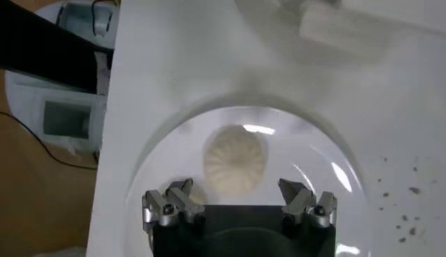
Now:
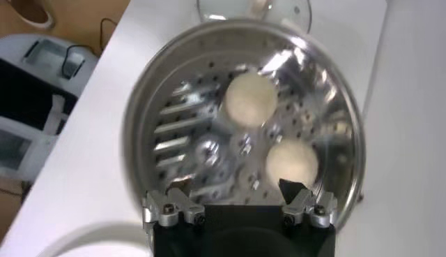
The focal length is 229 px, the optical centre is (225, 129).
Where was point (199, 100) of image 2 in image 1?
out of view
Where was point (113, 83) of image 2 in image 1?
out of view
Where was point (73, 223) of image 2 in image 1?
[169, 110]
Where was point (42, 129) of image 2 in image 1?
[95, 92]
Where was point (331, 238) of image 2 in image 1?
on the gripper
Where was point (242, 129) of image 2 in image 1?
out of view
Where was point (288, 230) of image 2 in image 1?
on the gripper
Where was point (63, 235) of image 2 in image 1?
[162, 126]
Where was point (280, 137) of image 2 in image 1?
out of view
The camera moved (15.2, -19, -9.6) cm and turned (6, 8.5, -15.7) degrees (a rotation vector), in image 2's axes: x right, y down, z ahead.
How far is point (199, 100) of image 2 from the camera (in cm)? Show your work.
Same point in image 1: out of view, so can't triangulate
Estimated depth ≈ 33.8 cm
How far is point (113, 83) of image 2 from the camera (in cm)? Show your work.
Same point in image 1: out of view, so can't triangulate
Estimated depth ≈ 45.8 cm
